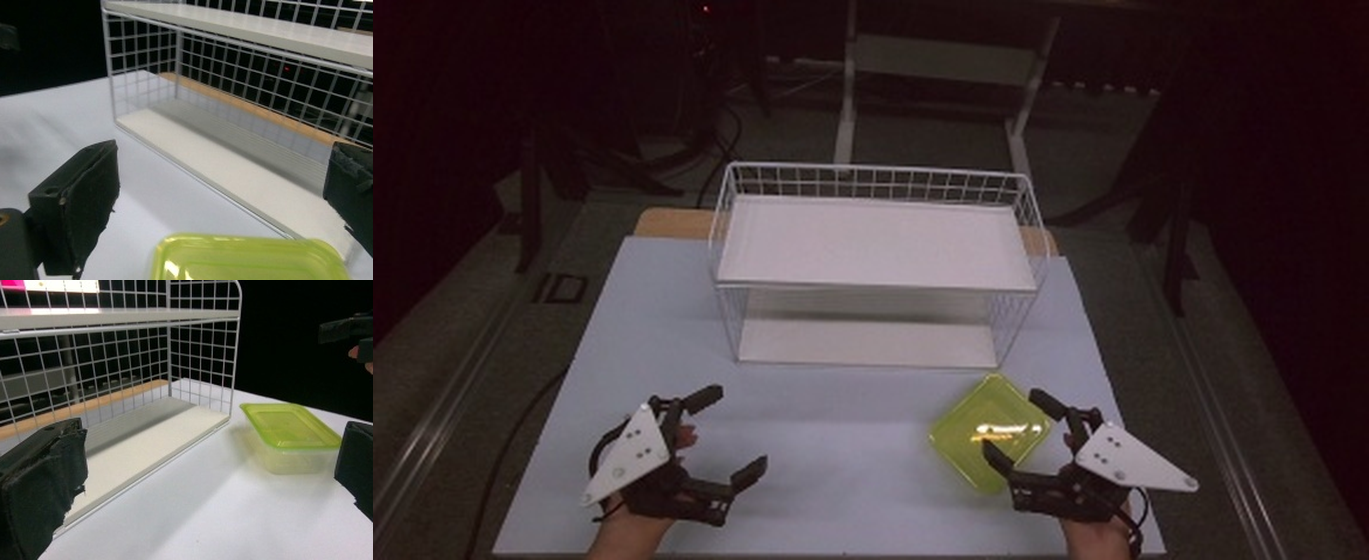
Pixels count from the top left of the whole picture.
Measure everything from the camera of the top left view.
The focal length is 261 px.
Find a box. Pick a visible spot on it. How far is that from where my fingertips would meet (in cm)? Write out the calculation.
Where the fingertips would meet: pixel (216, 158), depth ≈ 11.2 cm
Box: pixel (247, 263), depth ≈ 20.7 cm
Forward = object depth - fingertip depth = 20.7 - 11.2 = 9.5 cm
Right of the fingertips ≈ 3.3 cm
Down from the fingertips ≈ 9.0 cm
Distance = sqrt(forward^2 + right^2 + down^2) = sqrt(9.5^2 + 3.3^2 + 9.0^2) = 13.5 cm
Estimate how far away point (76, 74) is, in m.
0.811
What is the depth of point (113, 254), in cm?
25.5
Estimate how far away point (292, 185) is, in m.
0.341
